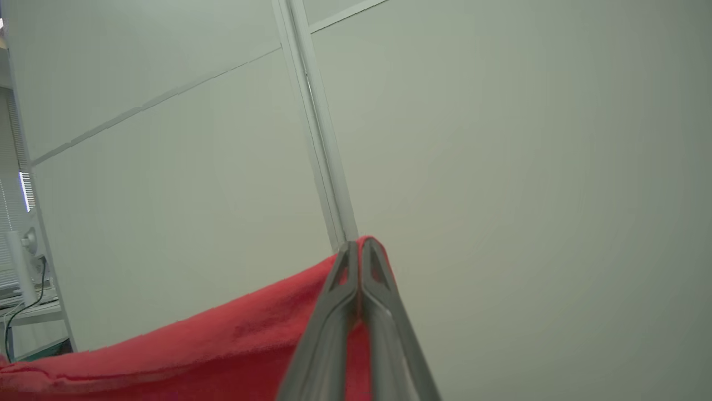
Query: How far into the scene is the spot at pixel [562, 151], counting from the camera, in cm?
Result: About 48.9 cm.
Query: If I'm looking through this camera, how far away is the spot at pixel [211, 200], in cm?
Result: About 68.1 cm.
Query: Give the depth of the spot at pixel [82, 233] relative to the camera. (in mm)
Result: About 811 mm.
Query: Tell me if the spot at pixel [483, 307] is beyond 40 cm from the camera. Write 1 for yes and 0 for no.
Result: 1
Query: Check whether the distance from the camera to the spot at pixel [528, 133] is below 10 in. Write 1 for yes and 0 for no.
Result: 0
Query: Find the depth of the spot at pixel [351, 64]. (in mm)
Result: About 579 mm.
